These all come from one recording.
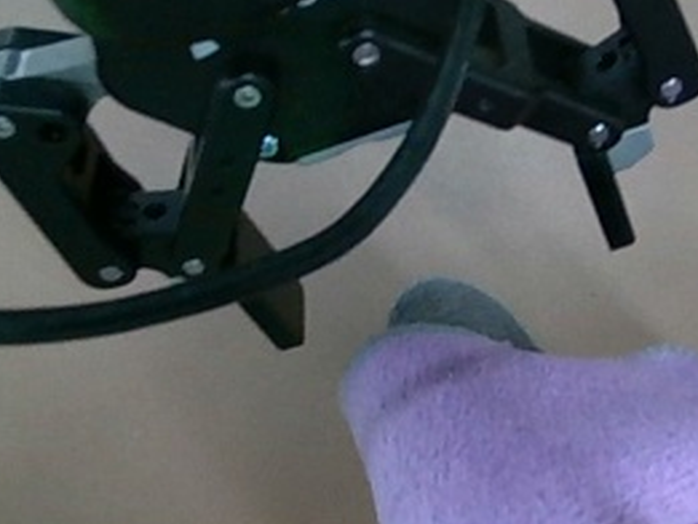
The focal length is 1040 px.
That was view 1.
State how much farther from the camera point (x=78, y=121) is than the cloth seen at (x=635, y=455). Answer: Approximately 0.040 metres
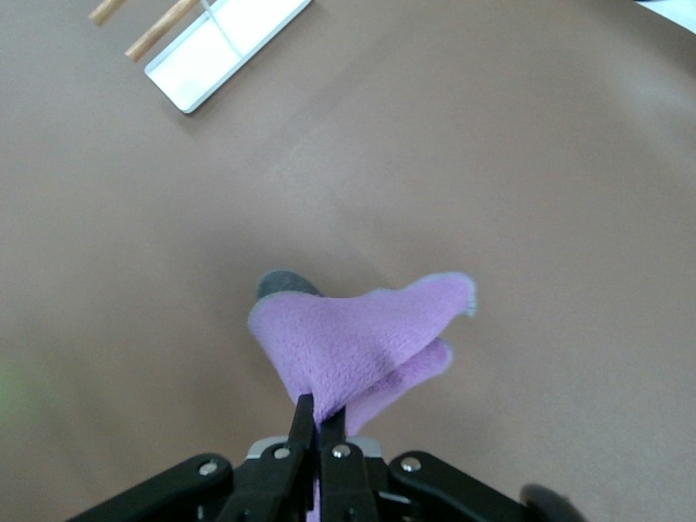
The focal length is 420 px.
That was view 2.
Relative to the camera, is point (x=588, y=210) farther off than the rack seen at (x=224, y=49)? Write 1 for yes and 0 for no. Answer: 0
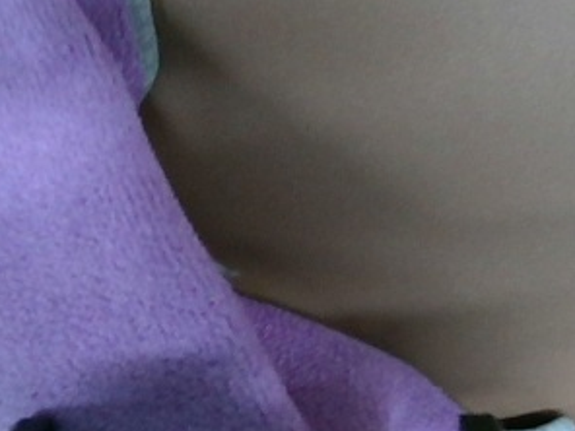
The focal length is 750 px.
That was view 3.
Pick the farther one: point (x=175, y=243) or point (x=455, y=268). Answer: Point (x=455, y=268)
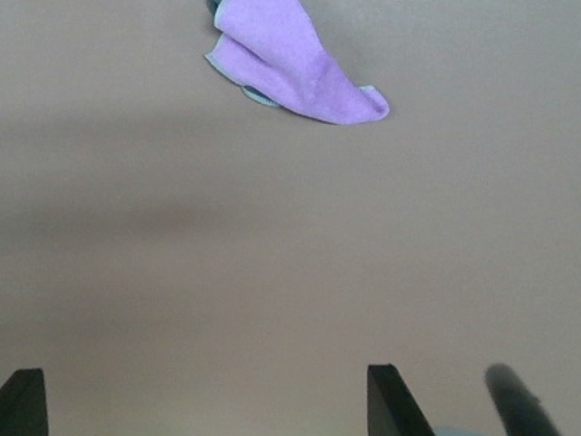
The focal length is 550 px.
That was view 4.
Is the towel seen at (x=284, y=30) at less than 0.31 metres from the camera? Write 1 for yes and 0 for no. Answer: 0
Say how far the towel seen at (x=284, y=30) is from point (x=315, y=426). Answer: Approximately 0.481 metres
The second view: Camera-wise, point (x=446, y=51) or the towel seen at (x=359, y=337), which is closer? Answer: The towel seen at (x=359, y=337)
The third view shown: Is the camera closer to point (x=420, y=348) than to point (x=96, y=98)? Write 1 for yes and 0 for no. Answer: 0
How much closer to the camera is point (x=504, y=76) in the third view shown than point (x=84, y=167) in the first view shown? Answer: 0.039 metres
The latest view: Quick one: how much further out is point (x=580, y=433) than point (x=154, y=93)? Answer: Approximately 0.167 metres
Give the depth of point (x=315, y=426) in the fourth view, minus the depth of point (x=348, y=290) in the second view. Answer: 0.232 metres
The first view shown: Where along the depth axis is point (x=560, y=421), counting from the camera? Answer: Approximately 0.166 metres
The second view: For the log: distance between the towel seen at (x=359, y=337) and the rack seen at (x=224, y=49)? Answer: Approximately 0.548 metres
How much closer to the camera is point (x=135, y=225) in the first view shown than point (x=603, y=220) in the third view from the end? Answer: 0.216 metres
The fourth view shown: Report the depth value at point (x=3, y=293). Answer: Approximately 0.621 metres
